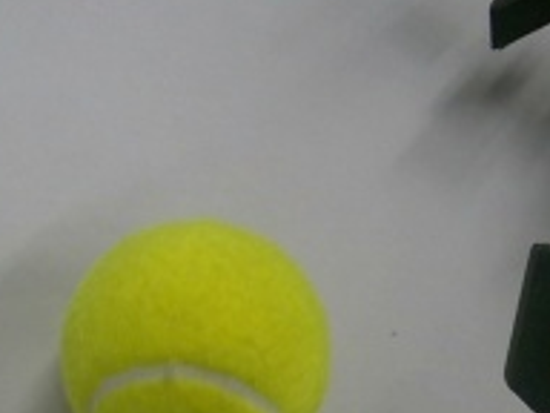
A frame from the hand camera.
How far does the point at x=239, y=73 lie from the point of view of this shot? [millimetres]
274
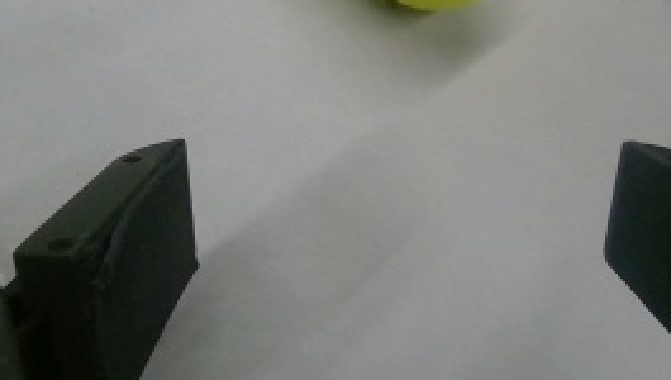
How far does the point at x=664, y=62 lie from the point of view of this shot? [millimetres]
235
